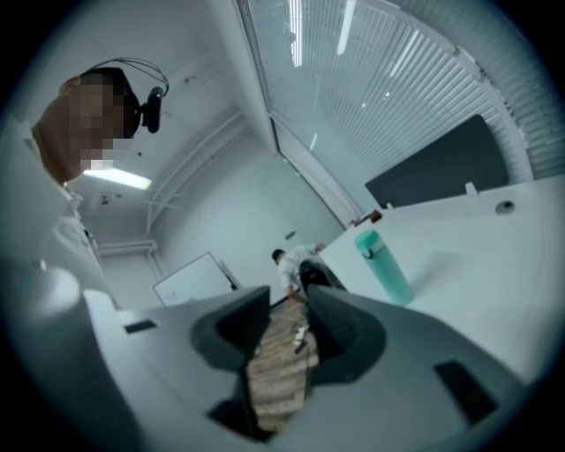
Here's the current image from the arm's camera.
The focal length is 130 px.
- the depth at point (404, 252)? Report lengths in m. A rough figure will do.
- ~0.4 m
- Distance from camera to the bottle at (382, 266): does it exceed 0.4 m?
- No
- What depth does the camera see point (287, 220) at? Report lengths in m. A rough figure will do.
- ~2.4 m
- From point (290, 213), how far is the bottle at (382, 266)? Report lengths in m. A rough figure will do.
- ~2.2 m
